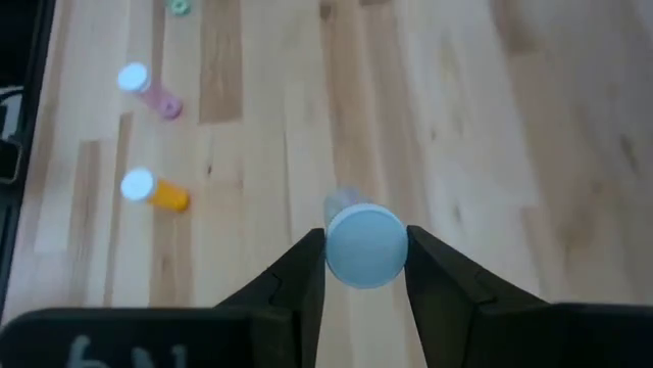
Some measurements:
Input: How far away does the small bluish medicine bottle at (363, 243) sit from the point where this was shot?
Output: Roughly 10.2 centimetres from the viewpoint.
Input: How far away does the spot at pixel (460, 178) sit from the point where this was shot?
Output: Roughly 29.4 centimetres from the viewpoint.
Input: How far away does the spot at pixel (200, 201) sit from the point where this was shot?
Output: Roughly 31.2 centimetres from the viewpoint.
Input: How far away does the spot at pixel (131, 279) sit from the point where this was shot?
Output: Roughly 29.9 centimetres from the viewpoint.
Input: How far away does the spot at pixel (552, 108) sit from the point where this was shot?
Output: Roughly 30.2 centimetres from the viewpoint.
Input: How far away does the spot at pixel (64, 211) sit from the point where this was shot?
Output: Roughly 32.4 centimetres from the viewpoint.
